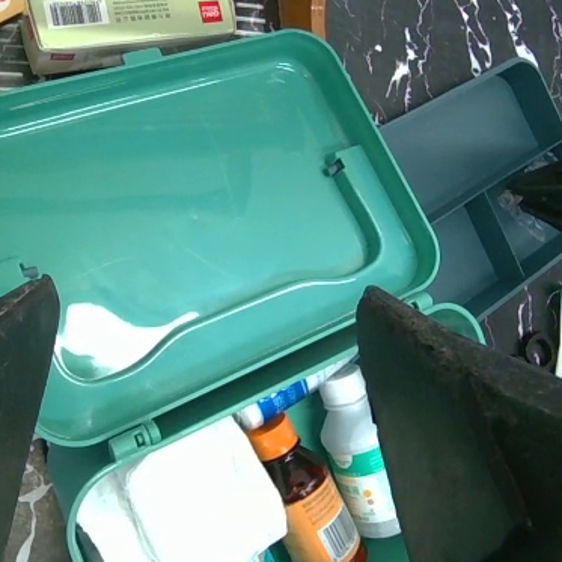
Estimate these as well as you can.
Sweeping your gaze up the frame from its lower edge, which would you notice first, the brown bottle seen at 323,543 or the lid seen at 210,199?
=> The brown bottle.
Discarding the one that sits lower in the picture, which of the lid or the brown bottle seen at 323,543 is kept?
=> The lid.
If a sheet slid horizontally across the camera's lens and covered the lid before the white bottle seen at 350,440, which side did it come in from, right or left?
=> Left.
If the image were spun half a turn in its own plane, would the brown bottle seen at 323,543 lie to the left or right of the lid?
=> Left.
